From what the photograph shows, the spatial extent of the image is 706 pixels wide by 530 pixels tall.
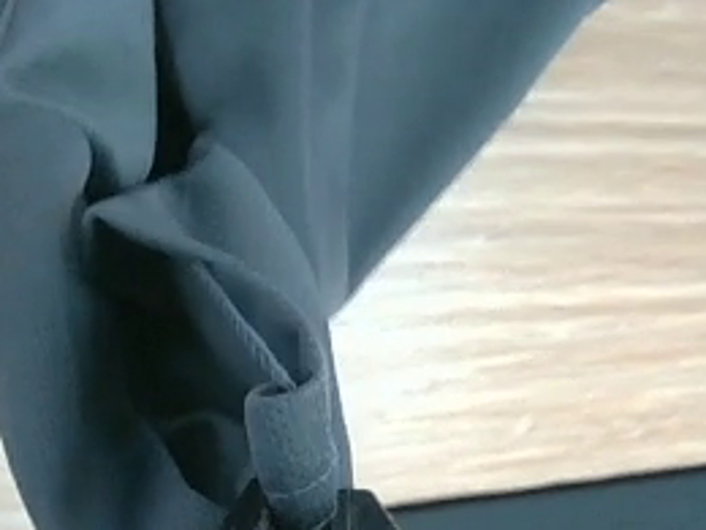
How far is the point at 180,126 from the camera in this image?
299mm

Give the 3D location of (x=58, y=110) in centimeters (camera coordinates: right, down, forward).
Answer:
(-7.1, -3.7, 25.8)

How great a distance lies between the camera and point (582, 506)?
0.391m

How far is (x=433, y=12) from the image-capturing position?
0.332 metres

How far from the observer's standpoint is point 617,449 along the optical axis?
39.5 centimetres

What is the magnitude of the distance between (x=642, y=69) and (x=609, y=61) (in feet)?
0.045

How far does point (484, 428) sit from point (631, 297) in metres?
0.072

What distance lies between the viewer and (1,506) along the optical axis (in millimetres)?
308

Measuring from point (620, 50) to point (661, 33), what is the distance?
0.057ft

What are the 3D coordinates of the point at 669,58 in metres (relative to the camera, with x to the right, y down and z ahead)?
(0.108, -0.070, 0.375)

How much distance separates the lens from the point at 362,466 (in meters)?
0.354

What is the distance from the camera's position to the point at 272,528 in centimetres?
12.5

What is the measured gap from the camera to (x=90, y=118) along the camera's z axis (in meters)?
0.264

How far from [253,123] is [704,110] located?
172 millimetres

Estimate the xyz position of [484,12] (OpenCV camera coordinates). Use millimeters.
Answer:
(40, -77, 336)

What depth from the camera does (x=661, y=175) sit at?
382 mm
